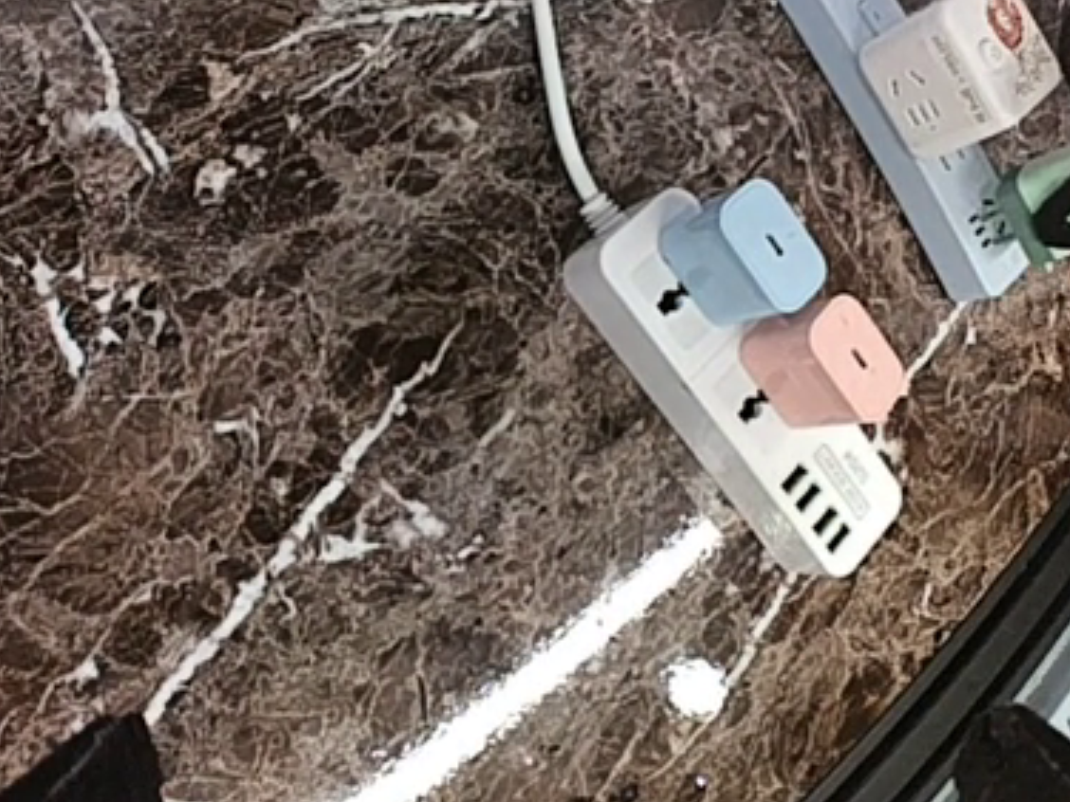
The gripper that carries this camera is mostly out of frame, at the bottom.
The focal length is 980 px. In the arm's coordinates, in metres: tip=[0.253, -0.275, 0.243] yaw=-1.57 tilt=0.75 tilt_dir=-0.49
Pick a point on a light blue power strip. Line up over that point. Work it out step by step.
Light blue power strip: at (929, 206)
Going straight down, the gripper lands at: (284, 580)
Offset right in the image ≈ 0.267 m
Offset up in the image ≈ 0.147 m
Image right, in the arm's axes = (cos(yaw), sin(yaw)) = (cos(-1.57), sin(-1.57)) = (0.001, -1.000)
Image up, in the arm's axes = (-sin(yaw), cos(yaw)) = (1.000, 0.001)
Move = offset right × image right + offset up × image up = 0.267 × (0.001, -1.000) + 0.147 × (1.000, 0.001) = (0.147, -0.267) m
Goal = tip + move = (0.253, -0.275) + (0.147, -0.267) = (0.400, -0.542) m
Length of the move = √(0.147² + (-0.267)²) = 0.305 m
Lined up before moving (within 0.02 m)? 0.305 ≥ 0.02, so no
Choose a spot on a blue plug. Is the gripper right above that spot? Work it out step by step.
Blue plug: at (744, 254)
Going straight down, the gripper lands at: (284, 580)
Offset right in the image ≈ 0.130 m
Offset up in the image ≈ 0.102 m
Image right, in the arm's axes = (cos(yaw), sin(yaw)) = (cos(-1.57), sin(-1.57)) = (0.001, -1.000)
Image up, in the arm's axes = (-sin(yaw), cos(yaw)) = (1.000, 0.001)
Move = offset right × image right + offset up × image up = 0.130 × (0.001, -1.000) + 0.102 × (1.000, 0.001) = (0.102, -0.130) m
Goal = tip + move = (0.253, -0.275) + (0.102, -0.130) = (0.355, -0.405) m
Length of the move = √(0.102² + (-0.130)²) = 0.165 m
Lined up (within 0.02 m)? 0.165 ≥ 0.02, so no
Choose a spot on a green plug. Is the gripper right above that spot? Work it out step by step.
Green plug: at (1057, 194)
Going straight down, the gripper lands at: (284, 580)
Offset right in the image ≈ 0.287 m
Offset up in the image ≈ 0.139 m
Image right, in the arm's axes = (cos(yaw), sin(yaw)) = (cos(-1.57), sin(-1.57)) = (0.001, -1.000)
Image up, in the arm's axes = (-sin(yaw), cos(yaw)) = (1.000, 0.001)
Move = offset right × image right + offset up × image up = 0.287 × (0.001, -1.000) + 0.139 × (1.000, 0.001) = (0.139, -0.287) m
Goal = tip + move = (0.253, -0.275) + (0.139, -0.287) = (0.392, -0.562) m
Length of the move = √(0.139² + (-0.287)²) = 0.319 m
Lined up (within 0.02 m)? 0.319 ≥ 0.02, so no
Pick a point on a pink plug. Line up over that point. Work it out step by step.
Pink plug: at (823, 362)
Going straight down, the gripper lands at: (284, 580)
Offset right in the image ≈ 0.159 m
Offset up in the image ≈ 0.069 m
Image right, in the arm's axes = (cos(yaw), sin(yaw)) = (cos(-1.57), sin(-1.57)) = (0.001, -1.000)
Image up, in the arm's axes = (-sin(yaw), cos(yaw)) = (1.000, 0.001)
Move = offset right × image right + offset up × image up = 0.159 × (0.001, -1.000) + 0.069 × (1.000, 0.001) = (0.069, -0.159) m
Goal = tip + move = (0.253, -0.275) + (0.069, -0.159) = (0.322, -0.434) m
Length of the move = √(0.069² + (-0.159)²) = 0.173 m
Lined up before moving (within 0.02 m)? 0.173 ≥ 0.02, so no
